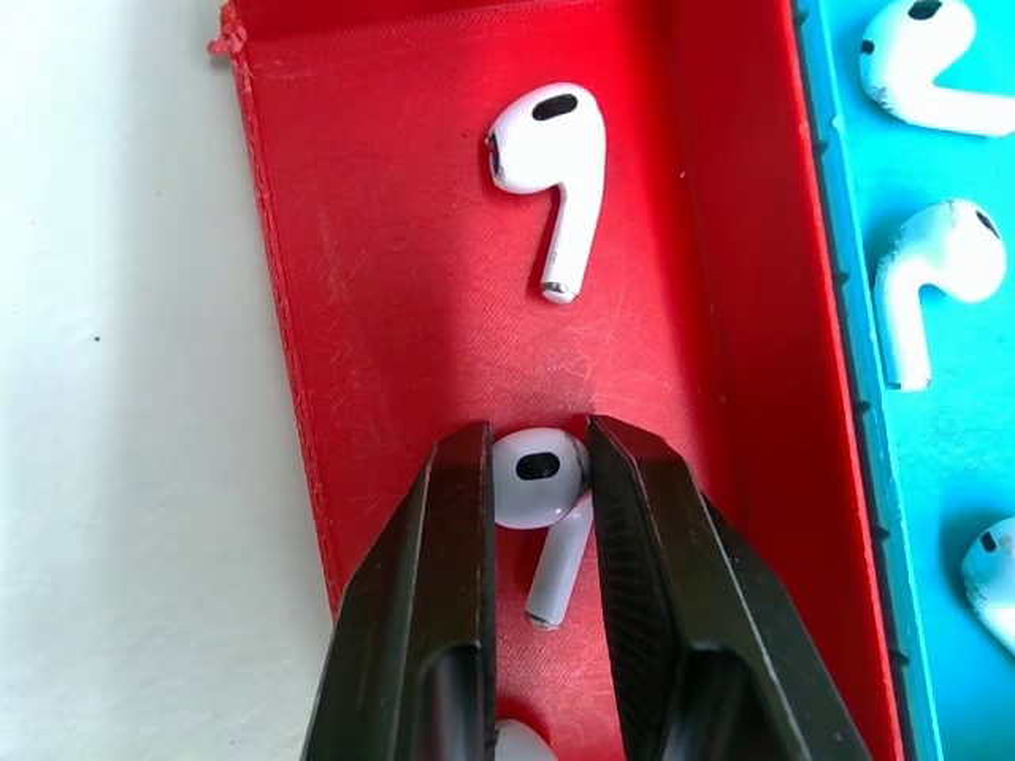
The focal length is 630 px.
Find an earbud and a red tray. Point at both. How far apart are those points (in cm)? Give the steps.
Earbud: pixel (547, 141), depth ~ 10.4 cm
Red tray: pixel (700, 333), depth ~ 11.4 cm
Offset in the image plane ~ 4.2 cm
Depth offset = 11.4 - 10.4 = 1.0 cm
Total distance = sqrt(offset in the image plane**2 + depth offset**2) = sqrt(4.2**2 + 1.0**2) = 4.3 cm
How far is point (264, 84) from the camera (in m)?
0.11
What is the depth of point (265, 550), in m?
0.11
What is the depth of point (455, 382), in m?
0.11
